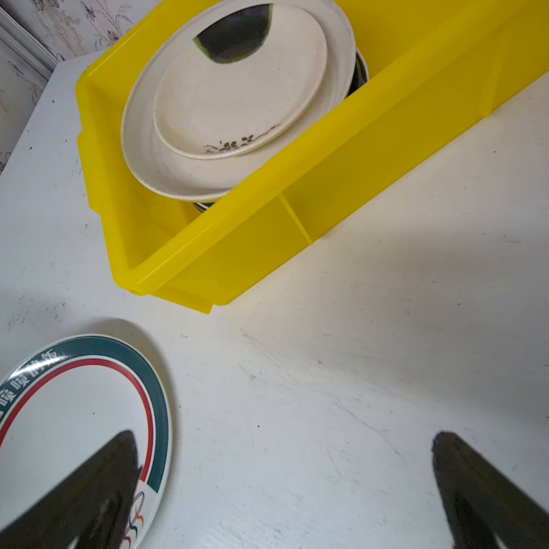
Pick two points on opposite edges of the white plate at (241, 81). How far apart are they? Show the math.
Real size ≈ 14.8 cm
Edge pixels: (161, 138), (320, 27)
Size in pixels = sqrt((320 - 161)^2 + (138 - 27)^2) = 194 px
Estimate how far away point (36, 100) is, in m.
0.605
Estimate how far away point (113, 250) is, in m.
0.191
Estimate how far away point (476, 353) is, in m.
0.187
